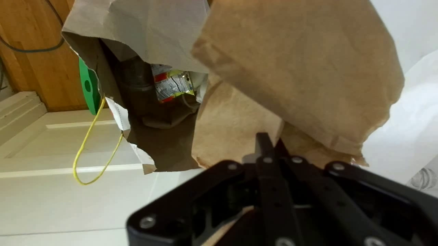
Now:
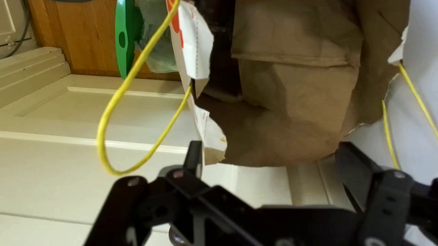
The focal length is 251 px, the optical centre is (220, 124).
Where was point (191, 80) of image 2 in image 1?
[121, 130]
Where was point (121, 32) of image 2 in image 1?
[86, 80]
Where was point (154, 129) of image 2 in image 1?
[125, 151]
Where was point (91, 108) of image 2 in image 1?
[70, 141]
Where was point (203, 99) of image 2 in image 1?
[146, 131]
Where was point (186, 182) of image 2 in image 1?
on the gripper
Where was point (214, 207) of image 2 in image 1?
on the gripper
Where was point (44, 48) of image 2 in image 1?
[20, 93]
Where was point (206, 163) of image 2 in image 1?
[145, 173]
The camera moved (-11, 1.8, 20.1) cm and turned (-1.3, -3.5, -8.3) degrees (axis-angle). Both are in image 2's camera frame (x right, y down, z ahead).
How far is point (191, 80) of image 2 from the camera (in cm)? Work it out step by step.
In image 1: (121, 130)
Lens distortion: small
With the camera's turn undone = (121, 130) rotated by (1.3, 3.5, 8.3) degrees = (139, 111)
Shift in x = 139 - 191 = -52 px
Pixels from centre = 139 - 220 = -81 px
Depth = (focal length * move right - pixels from centre * move ahead) / shift = (251 * (-11) - (-81) * 20.1) / (-52) = (-2761 - (-1628.1)) / (-52) = -1132.9 / (-52) = 21.8 cm
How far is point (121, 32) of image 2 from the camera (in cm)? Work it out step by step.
In image 1: (86, 80)
Lens distortion: small
With the camera's turn undone = (86, 80) rotated by (1.3, 3.5, 8.3) degrees = (112, 58)
Shift in y = 58 - 32 = 26 px
Pixels from centre = 58 - 124 = -66 px
Depth = (focal length * move down - pixels from centre * move ahead) / shift = (251 * 1.8 - (-66) * 20.1) / 26 = (451.8 - (-1326.6)) / 26 = 1778.4 / 26 = 68.4 cm
